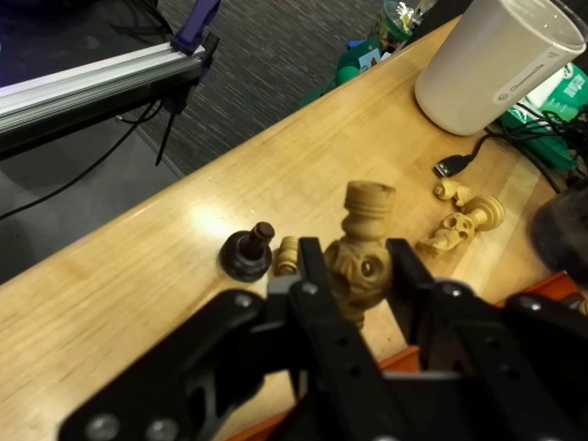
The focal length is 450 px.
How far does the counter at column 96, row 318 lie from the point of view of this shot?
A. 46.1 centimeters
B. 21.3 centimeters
B. 21.3 centimeters
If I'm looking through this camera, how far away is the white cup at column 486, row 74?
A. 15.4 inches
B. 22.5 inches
A. 15.4 inches
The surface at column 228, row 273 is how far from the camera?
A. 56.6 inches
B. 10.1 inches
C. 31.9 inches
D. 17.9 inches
B. 10.1 inches
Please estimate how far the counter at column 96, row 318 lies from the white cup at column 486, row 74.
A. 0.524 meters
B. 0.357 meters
B. 0.357 meters
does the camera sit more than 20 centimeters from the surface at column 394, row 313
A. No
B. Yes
A. No
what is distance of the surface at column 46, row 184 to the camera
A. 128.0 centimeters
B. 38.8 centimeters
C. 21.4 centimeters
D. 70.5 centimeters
A. 128.0 centimeters
